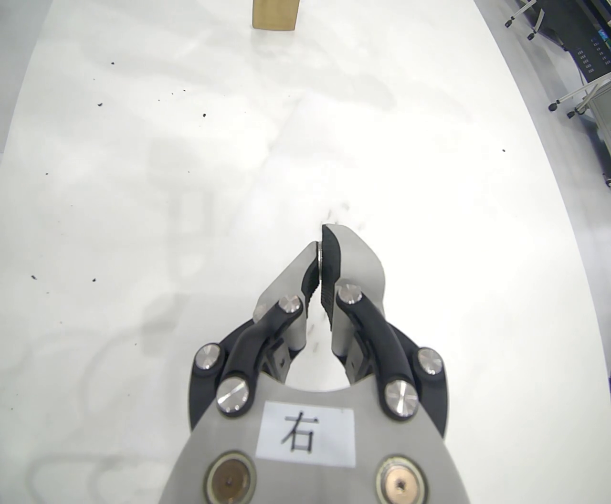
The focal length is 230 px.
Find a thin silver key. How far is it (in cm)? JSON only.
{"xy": [319, 256], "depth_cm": 10.9}
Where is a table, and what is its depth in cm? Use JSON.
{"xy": [429, 191], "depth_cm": 22.7}
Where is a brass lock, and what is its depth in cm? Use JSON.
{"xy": [276, 14], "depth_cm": 21.2}
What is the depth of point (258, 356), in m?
0.067
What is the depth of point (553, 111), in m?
1.782
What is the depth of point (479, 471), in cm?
17.2
